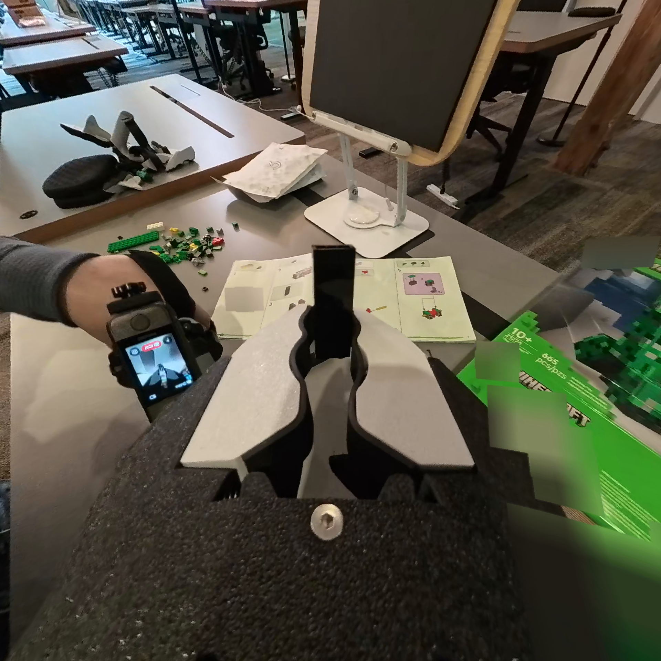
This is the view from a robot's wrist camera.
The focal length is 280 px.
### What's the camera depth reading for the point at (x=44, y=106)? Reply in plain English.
In camera coordinates, the point at (x=44, y=106) has a depth of 118.6 cm.

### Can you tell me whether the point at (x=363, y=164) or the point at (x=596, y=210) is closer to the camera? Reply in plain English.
Weighing the point at (x=363, y=164) against the point at (x=596, y=210) for camera distance, the nearer is the point at (x=596, y=210).

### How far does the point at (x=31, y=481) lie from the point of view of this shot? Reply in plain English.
The point at (x=31, y=481) is at a depth of 30.7 cm.

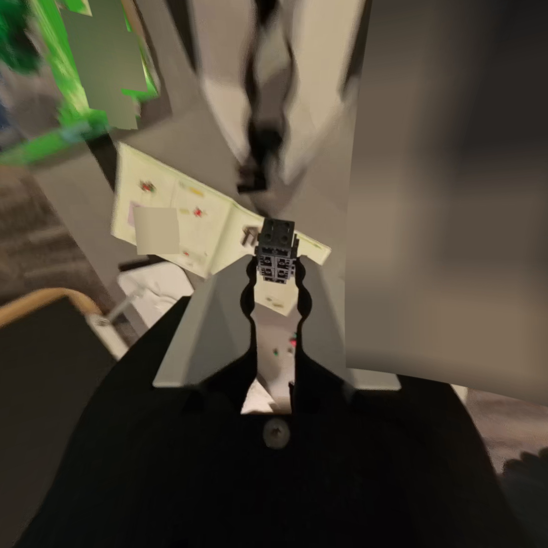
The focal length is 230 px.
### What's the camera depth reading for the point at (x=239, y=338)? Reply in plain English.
In camera coordinates, the point at (x=239, y=338) has a depth of 7.7 cm.

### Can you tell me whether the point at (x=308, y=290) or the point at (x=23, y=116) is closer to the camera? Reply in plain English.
Weighing the point at (x=308, y=290) against the point at (x=23, y=116) for camera distance, the nearer is the point at (x=308, y=290).

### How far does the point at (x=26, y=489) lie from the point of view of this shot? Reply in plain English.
The point at (x=26, y=489) is at a depth of 27.9 cm.

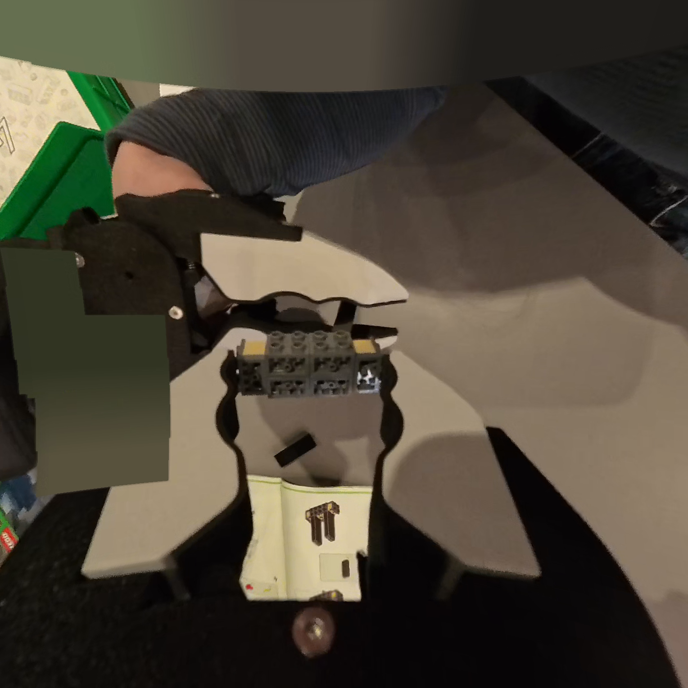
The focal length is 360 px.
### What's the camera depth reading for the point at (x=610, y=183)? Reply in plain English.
In camera coordinates, the point at (x=610, y=183) has a depth of 34.2 cm.

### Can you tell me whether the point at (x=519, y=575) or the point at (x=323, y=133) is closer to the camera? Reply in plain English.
Weighing the point at (x=519, y=575) against the point at (x=323, y=133) for camera distance, the nearer is the point at (x=519, y=575).

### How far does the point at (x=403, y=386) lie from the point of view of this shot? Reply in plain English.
The point at (x=403, y=386) is at a depth of 10.8 cm.

